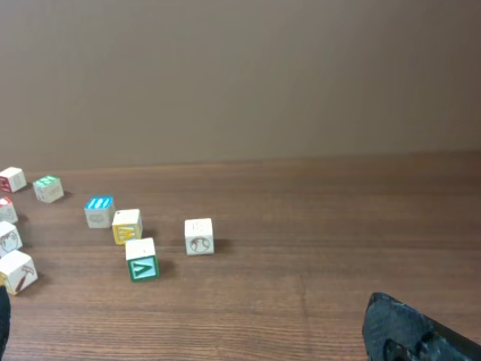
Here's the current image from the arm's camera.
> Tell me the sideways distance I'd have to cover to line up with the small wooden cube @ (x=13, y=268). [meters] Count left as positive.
0.177
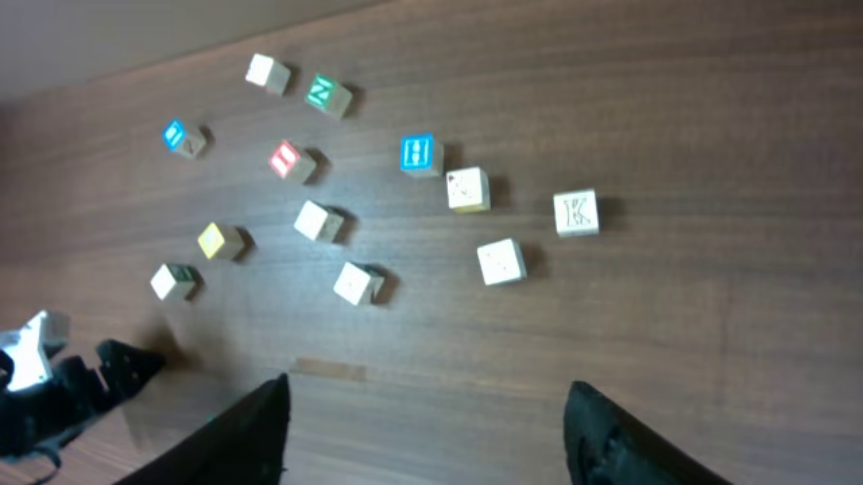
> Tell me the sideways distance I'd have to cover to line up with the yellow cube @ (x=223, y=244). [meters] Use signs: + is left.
0.220
